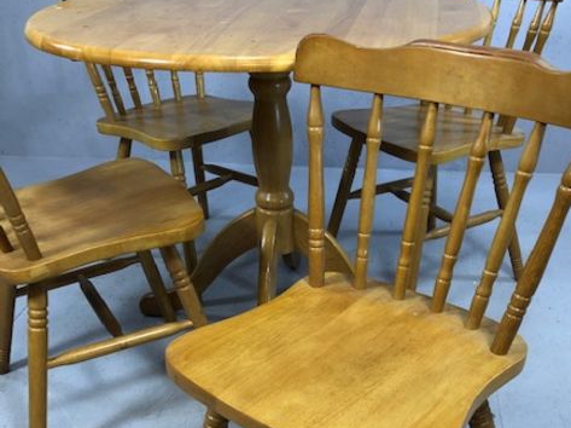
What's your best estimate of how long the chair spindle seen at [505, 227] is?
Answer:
1.0 feet, roughly.
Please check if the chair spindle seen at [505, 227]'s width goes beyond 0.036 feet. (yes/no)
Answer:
yes
